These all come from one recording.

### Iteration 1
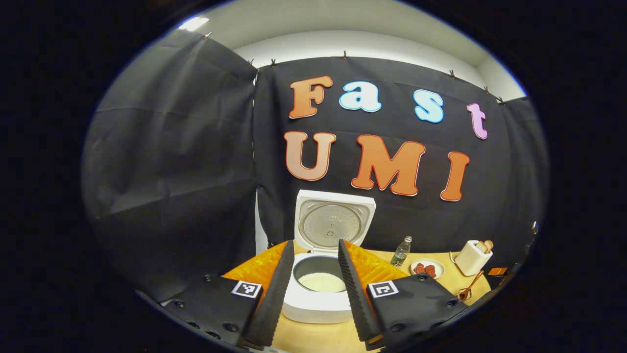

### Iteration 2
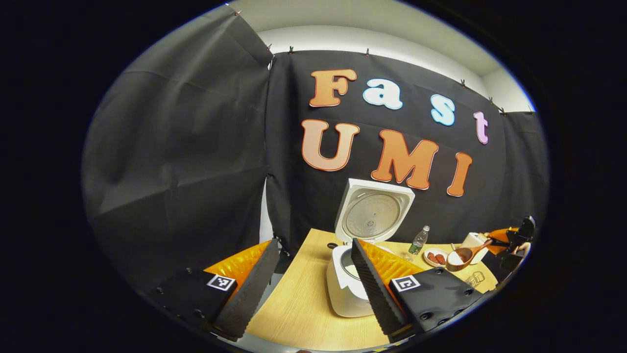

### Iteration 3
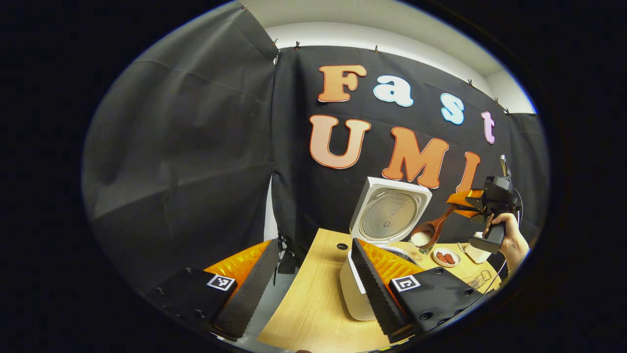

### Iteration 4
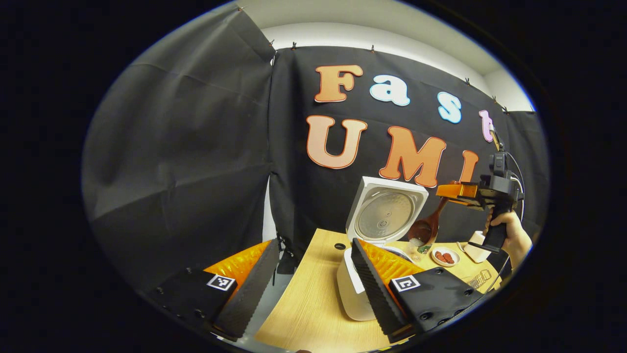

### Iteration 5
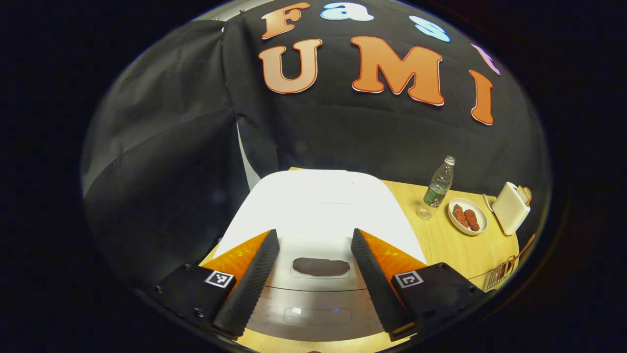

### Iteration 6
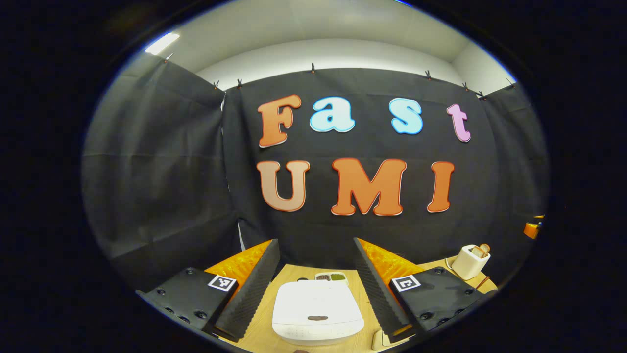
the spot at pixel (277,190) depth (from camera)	857 millimeters
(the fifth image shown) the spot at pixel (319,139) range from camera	668 millimeters
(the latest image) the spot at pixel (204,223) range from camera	650 millimeters
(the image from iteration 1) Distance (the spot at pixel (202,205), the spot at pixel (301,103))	847 millimeters
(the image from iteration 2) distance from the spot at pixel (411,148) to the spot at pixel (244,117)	906 millimeters
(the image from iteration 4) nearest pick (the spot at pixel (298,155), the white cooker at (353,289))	The white cooker at (353,289)
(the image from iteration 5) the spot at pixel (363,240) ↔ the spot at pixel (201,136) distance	761 millimeters
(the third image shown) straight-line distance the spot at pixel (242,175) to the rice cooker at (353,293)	662 millimeters
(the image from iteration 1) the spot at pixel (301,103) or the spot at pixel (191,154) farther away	The spot at pixel (301,103)
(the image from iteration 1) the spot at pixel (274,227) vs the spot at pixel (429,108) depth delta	504 millimeters
